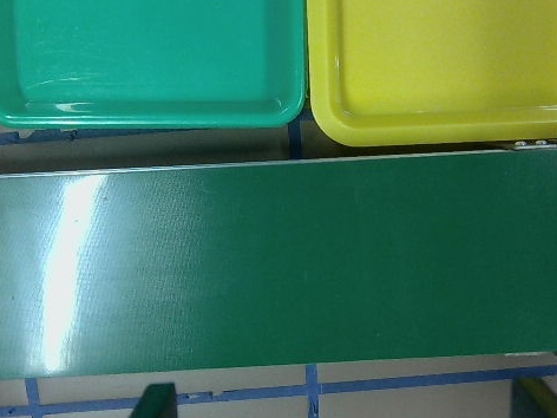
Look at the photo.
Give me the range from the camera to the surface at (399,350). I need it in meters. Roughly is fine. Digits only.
0.40
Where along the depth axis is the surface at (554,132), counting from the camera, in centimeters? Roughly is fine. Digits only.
41
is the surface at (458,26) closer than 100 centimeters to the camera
yes
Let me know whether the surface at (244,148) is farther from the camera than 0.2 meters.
yes
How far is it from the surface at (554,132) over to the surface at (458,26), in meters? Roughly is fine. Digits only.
0.11
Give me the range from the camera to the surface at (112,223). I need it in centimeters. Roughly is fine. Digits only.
40
